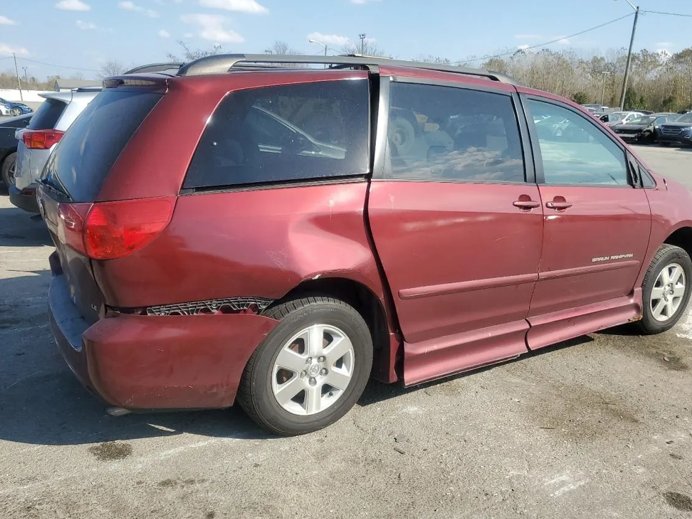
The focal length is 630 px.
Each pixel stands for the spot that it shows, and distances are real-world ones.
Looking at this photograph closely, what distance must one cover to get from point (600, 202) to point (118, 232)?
118 inches

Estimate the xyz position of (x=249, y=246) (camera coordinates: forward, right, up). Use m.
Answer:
(2.80, -0.42, 0.06)

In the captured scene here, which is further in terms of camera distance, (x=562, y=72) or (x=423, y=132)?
(x=562, y=72)

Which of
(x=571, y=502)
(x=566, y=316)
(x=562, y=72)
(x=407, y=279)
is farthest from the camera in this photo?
(x=562, y=72)

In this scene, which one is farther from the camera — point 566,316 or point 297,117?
point 566,316

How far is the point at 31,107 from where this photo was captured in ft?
170

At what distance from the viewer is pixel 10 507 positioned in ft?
8.49

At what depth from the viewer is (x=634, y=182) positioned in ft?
14.5

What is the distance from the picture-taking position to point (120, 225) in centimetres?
266

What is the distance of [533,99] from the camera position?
3.95 m

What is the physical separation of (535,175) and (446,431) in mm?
1626

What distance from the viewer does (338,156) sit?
3133mm

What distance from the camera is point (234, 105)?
294 centimetres

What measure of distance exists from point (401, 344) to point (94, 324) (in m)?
1.53

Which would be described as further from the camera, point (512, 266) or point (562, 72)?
point (562, 72)

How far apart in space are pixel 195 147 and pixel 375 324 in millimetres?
1308

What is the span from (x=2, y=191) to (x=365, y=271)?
407 inches

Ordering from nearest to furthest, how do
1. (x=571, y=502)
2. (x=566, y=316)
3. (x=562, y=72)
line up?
(x=571, y=502) → (x=566, y=316) → (x=562, y=72)

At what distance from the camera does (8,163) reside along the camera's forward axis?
32.1ft

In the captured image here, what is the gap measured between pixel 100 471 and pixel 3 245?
5.20 metres

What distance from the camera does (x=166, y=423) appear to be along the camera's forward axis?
3.32 m

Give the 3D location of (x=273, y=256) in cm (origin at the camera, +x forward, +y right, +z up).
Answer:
(284, -33, 1)

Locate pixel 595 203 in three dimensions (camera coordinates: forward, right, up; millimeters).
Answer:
(4037, 1614, 363)
